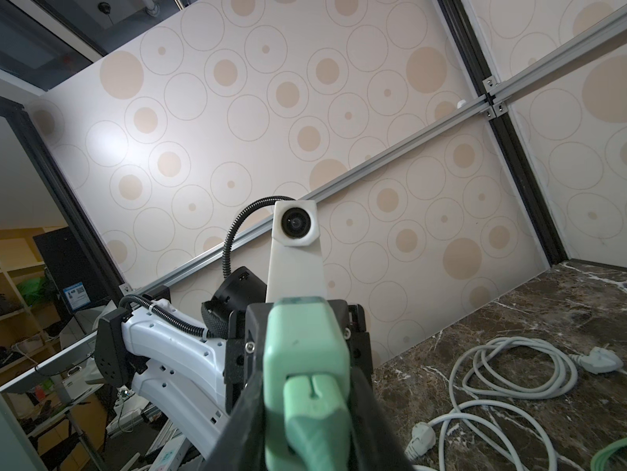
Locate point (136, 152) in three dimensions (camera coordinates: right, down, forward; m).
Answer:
(-0.436, -0.192, 0.639)

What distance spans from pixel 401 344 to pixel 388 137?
0.510 metres

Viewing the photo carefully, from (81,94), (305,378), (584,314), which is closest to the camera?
(305,378)

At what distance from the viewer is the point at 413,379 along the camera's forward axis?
0.561m

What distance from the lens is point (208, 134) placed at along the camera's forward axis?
646mm

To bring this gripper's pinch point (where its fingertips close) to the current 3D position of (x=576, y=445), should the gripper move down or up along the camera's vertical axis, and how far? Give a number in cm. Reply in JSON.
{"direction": "down", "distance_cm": 19.5}

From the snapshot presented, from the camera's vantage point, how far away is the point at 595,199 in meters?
0.569

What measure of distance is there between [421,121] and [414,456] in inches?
25.85

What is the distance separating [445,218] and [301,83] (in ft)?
1.610

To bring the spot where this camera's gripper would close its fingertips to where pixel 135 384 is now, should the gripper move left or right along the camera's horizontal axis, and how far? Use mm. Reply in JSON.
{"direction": "left", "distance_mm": 236}

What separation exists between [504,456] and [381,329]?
0.365 m

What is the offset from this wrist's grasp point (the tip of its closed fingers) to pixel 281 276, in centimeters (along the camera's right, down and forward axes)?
(-2.1, -2.1, 10.8)

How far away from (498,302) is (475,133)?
1.309ft

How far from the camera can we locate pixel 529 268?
722mm

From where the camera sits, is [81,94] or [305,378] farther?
[81,94]

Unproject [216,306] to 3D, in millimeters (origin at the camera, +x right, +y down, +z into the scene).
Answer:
(-97, 67, 262)

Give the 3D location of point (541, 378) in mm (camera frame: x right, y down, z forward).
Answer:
(366, 214, 433)

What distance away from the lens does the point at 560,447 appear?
1.131ft

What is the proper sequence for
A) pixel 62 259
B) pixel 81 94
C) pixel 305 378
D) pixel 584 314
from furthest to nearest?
pixel 62 259 → pixel 81 94 → pixel 584 314 → pixel 305 378

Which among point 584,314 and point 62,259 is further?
point 62,259

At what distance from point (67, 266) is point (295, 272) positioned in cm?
87.0

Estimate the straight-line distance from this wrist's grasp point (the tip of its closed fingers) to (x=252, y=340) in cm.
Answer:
9.3

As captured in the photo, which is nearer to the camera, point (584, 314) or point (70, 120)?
point (584, 314)

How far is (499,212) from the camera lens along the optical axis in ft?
2.320

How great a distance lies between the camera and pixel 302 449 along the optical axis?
6.4 cm

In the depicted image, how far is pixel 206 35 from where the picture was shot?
2.064 feet

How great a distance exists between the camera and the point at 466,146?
68.8cm
